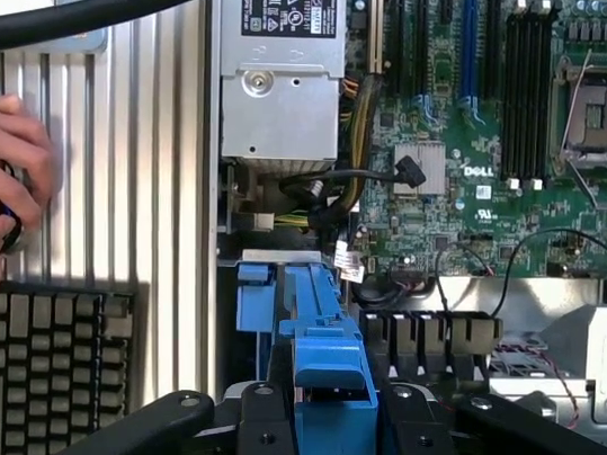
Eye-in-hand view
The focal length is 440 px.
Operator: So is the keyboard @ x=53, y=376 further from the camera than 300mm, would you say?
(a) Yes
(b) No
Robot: a
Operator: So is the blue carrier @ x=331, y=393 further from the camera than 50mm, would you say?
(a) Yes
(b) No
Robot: a
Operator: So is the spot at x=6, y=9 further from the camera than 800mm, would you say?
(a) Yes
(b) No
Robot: b
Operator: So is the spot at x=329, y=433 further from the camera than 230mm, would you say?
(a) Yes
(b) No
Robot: b
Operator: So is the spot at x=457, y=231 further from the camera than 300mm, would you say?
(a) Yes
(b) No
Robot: a
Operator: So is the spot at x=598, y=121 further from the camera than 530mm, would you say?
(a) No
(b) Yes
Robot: a
